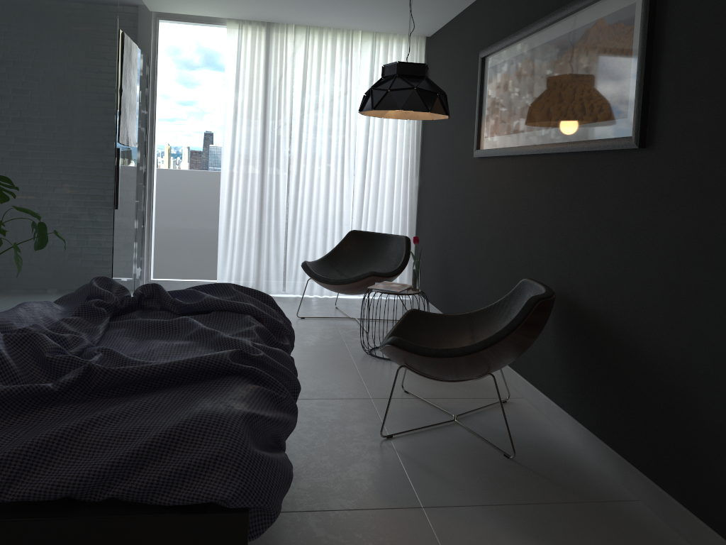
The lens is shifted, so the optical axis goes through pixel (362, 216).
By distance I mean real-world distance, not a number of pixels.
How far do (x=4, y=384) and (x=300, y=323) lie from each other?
3.12 meters

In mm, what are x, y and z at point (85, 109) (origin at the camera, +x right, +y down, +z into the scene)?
(-1950, -751, 4400)

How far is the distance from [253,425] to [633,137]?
1.79 meters

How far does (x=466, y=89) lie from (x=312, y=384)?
248 centimetres

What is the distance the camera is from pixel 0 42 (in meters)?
4.28

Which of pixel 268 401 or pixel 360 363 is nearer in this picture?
pixel 268 401

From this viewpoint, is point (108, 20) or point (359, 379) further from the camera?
point (108, 20)

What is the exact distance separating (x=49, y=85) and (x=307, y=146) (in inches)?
87.1

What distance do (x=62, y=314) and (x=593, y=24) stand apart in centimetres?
263

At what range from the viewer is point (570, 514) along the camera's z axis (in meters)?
2.25

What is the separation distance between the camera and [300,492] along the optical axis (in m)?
2.30

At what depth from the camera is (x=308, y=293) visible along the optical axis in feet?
19.4

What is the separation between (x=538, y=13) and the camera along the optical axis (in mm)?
3482

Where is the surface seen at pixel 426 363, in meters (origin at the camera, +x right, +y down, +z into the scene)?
(0.28, 0.64, 2.72)

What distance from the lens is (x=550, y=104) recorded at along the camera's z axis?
327 cm

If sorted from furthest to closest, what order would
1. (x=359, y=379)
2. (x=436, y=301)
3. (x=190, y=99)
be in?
(x=190, y=99)
(x=436, y=301)
(x=359, y=379)

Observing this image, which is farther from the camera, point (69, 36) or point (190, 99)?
point (190, 99)

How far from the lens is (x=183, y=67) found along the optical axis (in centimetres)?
568

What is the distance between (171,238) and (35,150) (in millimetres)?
1644

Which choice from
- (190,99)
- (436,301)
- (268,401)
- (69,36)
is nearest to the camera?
(268,401)

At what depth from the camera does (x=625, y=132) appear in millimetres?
2581

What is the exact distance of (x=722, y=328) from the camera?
2.01m

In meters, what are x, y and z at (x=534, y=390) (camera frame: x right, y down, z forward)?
(0.91, 0.92, 3.30)
